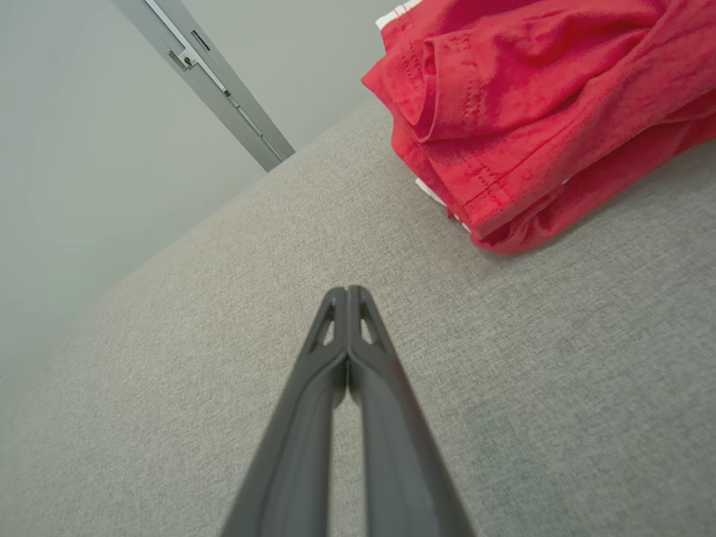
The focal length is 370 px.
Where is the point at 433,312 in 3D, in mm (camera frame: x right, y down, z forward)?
(36, 21, 179)

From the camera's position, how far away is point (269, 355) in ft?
0.70

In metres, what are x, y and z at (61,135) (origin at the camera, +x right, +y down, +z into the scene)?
(-0.508, -0.229, 0.583)

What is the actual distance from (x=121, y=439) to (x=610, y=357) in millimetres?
285

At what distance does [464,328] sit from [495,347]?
0.62 inches

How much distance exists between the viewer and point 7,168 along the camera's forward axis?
0.59m

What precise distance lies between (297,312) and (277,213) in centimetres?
12.3

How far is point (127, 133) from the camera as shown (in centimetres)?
60.9

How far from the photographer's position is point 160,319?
305 mm

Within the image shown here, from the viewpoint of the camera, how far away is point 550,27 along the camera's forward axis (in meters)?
0.14

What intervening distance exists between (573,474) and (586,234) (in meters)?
0.10

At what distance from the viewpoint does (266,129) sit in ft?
2.18

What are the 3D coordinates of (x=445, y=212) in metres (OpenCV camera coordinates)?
(0.050, -0.032, 0.212)

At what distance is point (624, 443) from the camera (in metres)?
0.12

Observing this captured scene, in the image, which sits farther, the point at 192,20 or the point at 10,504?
the point at 192,20

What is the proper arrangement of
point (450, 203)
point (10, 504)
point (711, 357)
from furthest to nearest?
point (10, 504)
point (450, 203)
point (711, 357)

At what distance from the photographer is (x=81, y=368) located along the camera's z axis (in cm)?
33.3

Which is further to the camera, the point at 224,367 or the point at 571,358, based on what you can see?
the point at 224,367

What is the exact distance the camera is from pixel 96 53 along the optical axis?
0.53 m

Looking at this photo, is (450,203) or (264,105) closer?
(450,203)

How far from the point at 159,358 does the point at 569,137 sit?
28.9 centimetres

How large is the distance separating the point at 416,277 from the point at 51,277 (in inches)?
35.13

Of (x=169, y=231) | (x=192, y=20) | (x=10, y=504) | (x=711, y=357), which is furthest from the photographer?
(x=169, y=231)
